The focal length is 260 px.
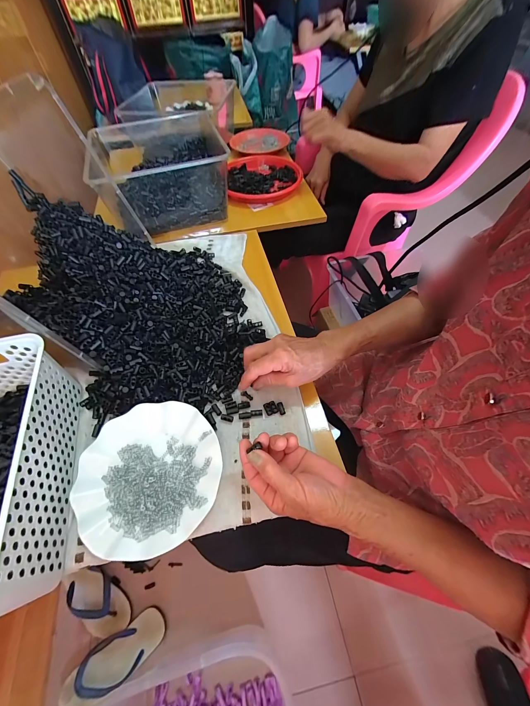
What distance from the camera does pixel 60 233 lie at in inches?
17.87

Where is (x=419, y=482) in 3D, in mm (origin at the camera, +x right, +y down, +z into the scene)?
(202, 171, 343)

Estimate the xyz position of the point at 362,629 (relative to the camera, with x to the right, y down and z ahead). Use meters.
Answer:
(0.240, 0.686, 0.628)

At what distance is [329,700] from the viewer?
54.4 cm

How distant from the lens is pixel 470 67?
0.61 meters

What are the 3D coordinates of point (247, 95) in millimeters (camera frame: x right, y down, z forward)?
(-97, -1342, 1429)

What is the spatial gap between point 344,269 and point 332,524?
76.5 cm

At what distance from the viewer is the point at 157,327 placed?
1.454ft

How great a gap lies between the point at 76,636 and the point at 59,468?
633mm

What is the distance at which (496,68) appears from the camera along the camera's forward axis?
2.019 ft

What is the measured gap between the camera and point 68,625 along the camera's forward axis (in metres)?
0.62

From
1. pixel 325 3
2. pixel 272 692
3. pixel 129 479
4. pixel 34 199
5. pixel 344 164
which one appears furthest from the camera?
pixel 325 3

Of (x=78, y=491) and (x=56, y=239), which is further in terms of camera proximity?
(x=56, y=239)

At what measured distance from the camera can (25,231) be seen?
0.44 meters

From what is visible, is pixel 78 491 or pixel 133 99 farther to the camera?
pixel 133 99

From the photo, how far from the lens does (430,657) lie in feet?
1.89

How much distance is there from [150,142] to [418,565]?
4.319ft

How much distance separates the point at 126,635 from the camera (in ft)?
1.92

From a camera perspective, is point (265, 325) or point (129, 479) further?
point (265, 325)

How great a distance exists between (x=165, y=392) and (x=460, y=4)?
102.4 cm

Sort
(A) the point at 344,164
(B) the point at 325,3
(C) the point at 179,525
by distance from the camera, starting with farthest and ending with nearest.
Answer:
(B) the point at 325,3 → (A) the point at 344,164 → (C) the point at 179,525

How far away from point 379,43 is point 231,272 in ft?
2.73

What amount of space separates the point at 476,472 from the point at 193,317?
0.43m
